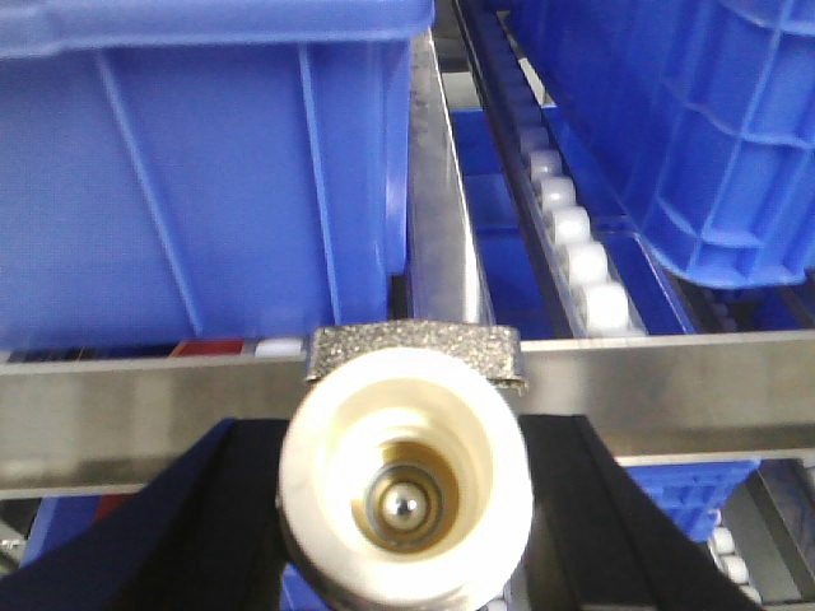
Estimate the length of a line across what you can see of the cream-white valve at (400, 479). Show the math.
Physical span: about 3.4 cm
Opposite edges: (279, 479), (530, 479)
Span in pixels = 530 - 279 = 251 px
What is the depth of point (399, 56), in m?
0.222
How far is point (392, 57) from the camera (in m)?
0.219
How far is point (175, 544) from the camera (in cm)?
7.6
